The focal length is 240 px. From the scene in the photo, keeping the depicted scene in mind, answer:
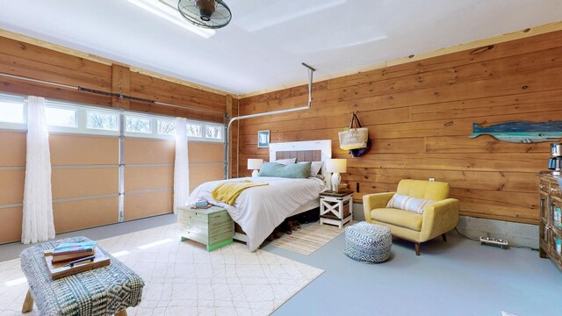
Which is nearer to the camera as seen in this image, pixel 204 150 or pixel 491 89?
pixel 491 89

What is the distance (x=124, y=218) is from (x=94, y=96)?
2.10 meters

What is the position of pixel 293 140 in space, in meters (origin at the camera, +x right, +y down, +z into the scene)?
(0.28, -0.39, 5.20)

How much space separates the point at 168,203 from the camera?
481 cm

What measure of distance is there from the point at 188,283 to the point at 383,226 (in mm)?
2328

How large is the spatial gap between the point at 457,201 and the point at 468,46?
218 cm

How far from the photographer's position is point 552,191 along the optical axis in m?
2.40

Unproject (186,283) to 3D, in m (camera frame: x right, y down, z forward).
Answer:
(-0.87, 1.16, 2.19)

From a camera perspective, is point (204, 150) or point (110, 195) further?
point (204, 150)

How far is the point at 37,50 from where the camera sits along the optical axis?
3361 mm

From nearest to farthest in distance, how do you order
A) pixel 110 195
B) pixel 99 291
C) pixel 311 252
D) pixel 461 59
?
1. pixel 99 291
2. pixel 311 252
3. pixel 461 59
4. pixel 110 195

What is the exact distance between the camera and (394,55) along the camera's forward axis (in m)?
3.79

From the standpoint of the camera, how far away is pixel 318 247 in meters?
3.05

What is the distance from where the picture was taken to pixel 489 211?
3.23 meters

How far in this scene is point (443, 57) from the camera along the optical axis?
354 centimetres

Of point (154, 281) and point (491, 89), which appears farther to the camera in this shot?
point (491, 89)

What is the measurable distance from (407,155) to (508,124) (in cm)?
126

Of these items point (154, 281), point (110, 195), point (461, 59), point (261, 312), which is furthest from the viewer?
point (110, 195)

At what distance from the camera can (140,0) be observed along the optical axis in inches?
96.9

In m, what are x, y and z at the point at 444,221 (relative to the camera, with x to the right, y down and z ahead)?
(1.95, 0.76, 2.84)

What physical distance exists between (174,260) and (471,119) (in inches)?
168

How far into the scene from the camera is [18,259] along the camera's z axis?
270cm

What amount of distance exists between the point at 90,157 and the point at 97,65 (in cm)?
151
